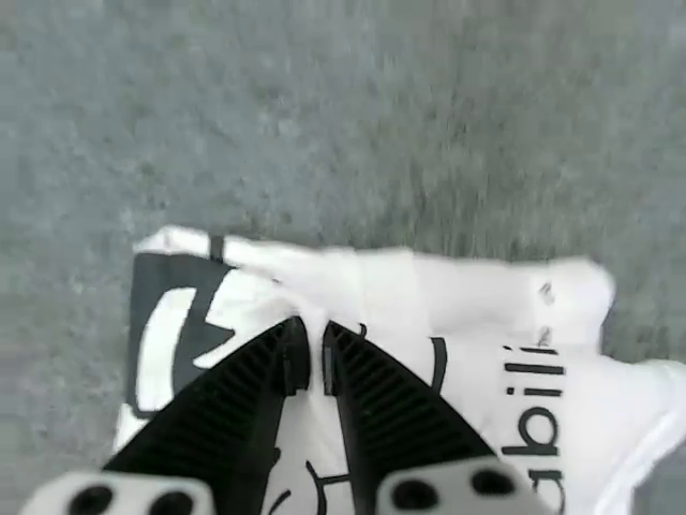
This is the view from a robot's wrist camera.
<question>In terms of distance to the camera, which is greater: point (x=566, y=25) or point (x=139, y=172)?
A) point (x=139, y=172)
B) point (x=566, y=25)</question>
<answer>B</answer>
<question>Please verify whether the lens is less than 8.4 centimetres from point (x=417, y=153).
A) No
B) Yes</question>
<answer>A</answer>
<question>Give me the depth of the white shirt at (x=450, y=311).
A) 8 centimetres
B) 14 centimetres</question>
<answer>B</answer>
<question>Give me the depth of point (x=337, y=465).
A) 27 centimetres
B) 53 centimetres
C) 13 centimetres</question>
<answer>C</answer>
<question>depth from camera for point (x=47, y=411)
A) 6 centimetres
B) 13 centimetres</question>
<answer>B</answer>
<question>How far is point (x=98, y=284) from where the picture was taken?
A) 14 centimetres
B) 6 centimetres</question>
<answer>A</answer>
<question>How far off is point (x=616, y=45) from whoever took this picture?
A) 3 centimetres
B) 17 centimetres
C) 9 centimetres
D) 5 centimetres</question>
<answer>B</answer>
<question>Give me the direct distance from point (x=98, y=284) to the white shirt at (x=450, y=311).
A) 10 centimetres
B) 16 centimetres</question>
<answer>A</answer>
